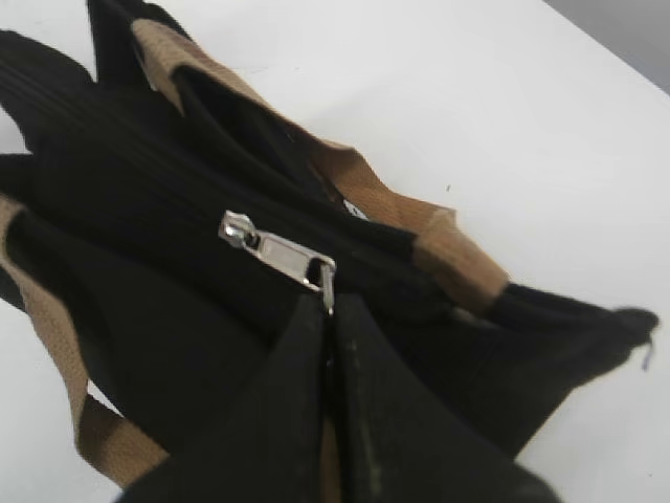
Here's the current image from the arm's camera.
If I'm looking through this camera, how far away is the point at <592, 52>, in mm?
356 mm

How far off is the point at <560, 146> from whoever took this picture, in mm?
334 mm

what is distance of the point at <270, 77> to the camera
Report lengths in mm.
373 mm

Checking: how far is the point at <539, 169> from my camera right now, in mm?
329 mm

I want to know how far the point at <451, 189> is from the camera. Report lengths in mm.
331 mm

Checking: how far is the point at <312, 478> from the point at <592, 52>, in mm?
378 mm

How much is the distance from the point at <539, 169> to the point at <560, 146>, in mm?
22 mm

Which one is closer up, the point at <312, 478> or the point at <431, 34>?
The point at <312, 478>

